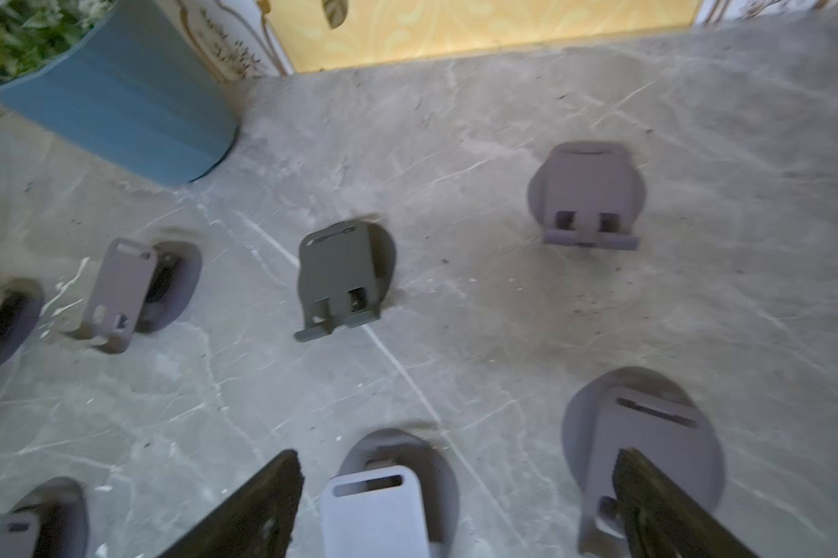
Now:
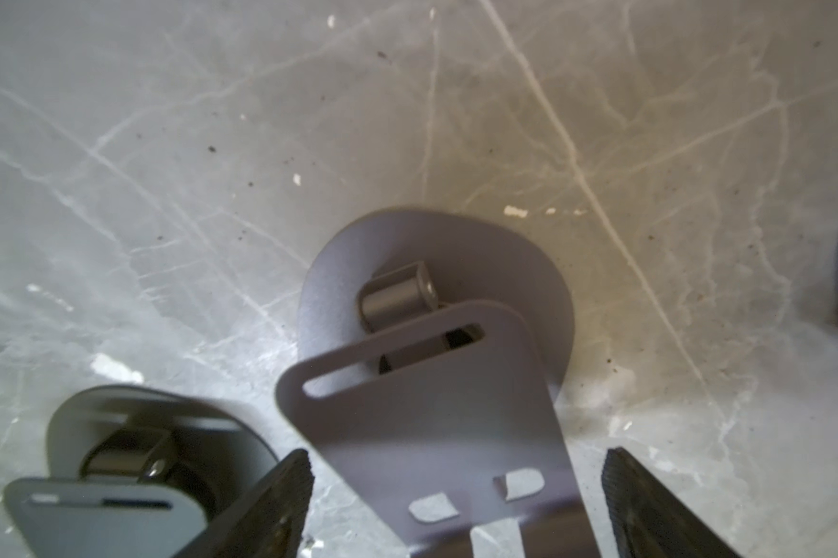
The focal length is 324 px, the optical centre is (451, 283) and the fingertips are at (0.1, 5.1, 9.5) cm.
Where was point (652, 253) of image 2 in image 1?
[481, 468]
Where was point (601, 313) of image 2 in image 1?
[465, 500]
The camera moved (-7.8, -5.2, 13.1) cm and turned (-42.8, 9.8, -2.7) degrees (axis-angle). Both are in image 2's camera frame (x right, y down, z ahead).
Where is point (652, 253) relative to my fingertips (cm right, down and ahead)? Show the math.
In image 1: (481, 468)
Lens distortion: small
With the camera's turn undone = (481, 468) rotated by (42.8, -9.8, 2.7) degrees = (420, 207)
Shift in x = 420 - 652 = -232 px
Pixels from centre = 420 - 451 = -31 px
Depth = (focal length * move right - pixels from centre * move ahead) / shift = (324 * (-7.8) - (-31) * 13.1) / (-232) = (-2527.2 - (-406.1)) / (-232) = -2121.1 / (-232) = 9.1 cm
Right of the camera = (x - centre x) * depth / focal length = (652 - 451) * 9.1 / 324 = 5.6 cm
Down from the camera = (y - centre y) * depth / focal length = (253 - 283) * 9.1 / 324 = -0.8 cm
Offset = (right, down, depth) - fingertips = (5.6, -0.8, 9.1) - (0.1, 5.1, 9.5) = (5.5, -5.9, -0.4) cm
Between the fingers? no
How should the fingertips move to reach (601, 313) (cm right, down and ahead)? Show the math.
In image 1: (465, 500)
Lens distortion: small
With the camera's turn undone = (465, 500) rotated by (42.8, -9.8, 2.7) degrees = (406, 231)
Shift in x = 406 - 601 = -195 px
Pixels from centre = 406 - 451 = -45 px
Depth = (focal length * move right - pixels from centre * move ahead) / shift = (324 * (-7.8) - (-45) * 13.1) / (-195) = (-2527.2 - (-589.5)) / (-195) = -1937.7 / (-195) = 9.9 cm
Right of the camera = (x - centre x) * depth / focal length = (601 - 451) * 9.9 / 324 = 4.6 cm
Down from the camera = (y - centre y) * depth / focal length = (313 - 283) * 9.9 / 324 = 0.9 cm
Offset = (right, down, depth) - fingertips = (4.6, 0.9, 9.9) - (0.1, 5.1, 9.5) = (4.5, -4.2, 0.4) cm
Between the fingers? no
